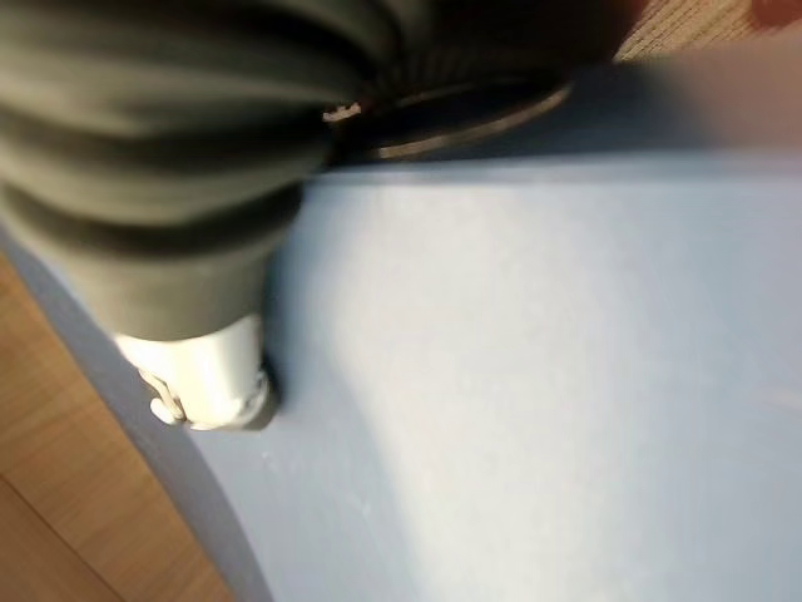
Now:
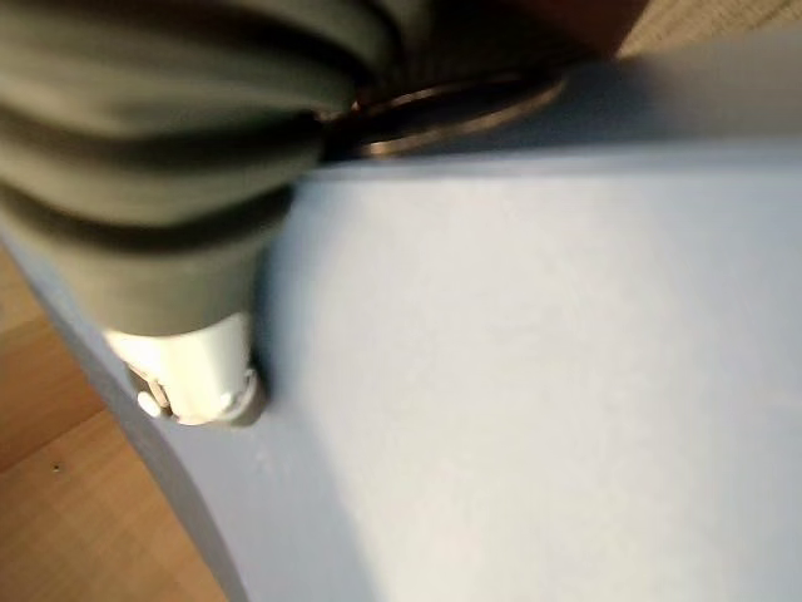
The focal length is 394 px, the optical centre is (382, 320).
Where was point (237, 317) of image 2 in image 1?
moved
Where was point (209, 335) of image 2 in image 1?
moved
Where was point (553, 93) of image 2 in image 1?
on the gripper
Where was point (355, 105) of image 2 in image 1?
moved
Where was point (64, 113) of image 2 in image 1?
moved
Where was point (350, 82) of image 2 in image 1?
on the gripper
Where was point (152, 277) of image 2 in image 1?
moved
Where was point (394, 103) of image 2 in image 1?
moved
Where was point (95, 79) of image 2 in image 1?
moved
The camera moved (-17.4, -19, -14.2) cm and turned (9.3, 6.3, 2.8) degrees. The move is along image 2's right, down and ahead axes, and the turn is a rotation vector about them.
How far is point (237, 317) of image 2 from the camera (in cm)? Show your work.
Match in image 1: it moved, so can't triangulate
Depth by eye ≈ 9.8 cm
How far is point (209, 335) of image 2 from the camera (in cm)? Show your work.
Match in image 1: it moved, so can't triangulate
Depth by eye ≈ 9.6 cm
